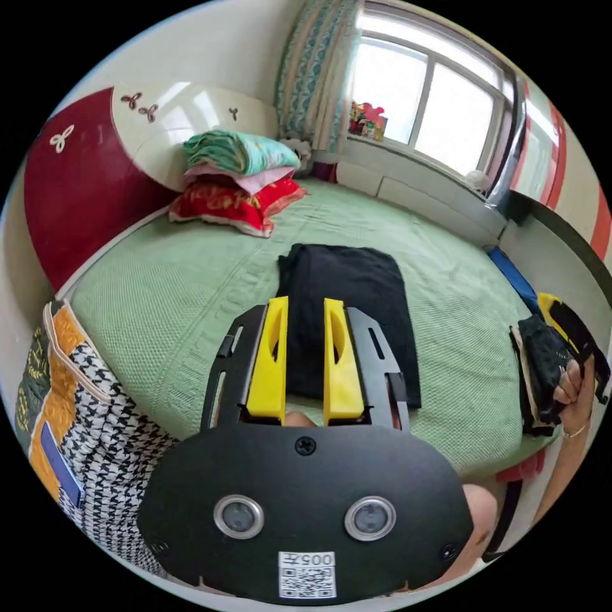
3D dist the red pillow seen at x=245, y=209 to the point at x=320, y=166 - 0.997 m.
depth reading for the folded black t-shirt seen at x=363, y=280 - 0.346 m.
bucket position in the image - No bucket visible.
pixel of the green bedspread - x=192, y=287
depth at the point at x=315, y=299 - 0.287 m.
